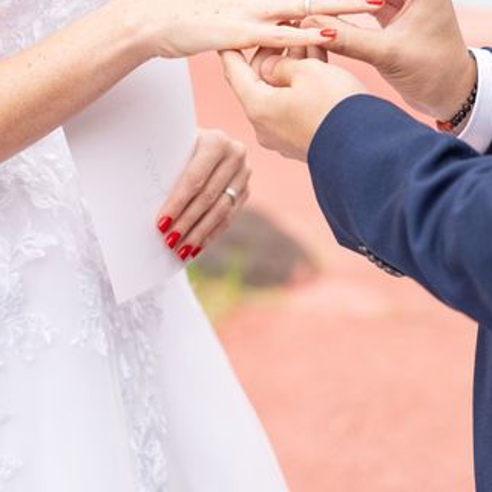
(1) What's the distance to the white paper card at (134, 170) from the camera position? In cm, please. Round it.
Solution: 165 cm
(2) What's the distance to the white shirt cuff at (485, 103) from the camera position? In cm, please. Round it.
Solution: 159 cm
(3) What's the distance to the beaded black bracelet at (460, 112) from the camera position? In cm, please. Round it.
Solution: 160 cm
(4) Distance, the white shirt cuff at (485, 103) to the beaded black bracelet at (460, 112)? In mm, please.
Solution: 20 mm
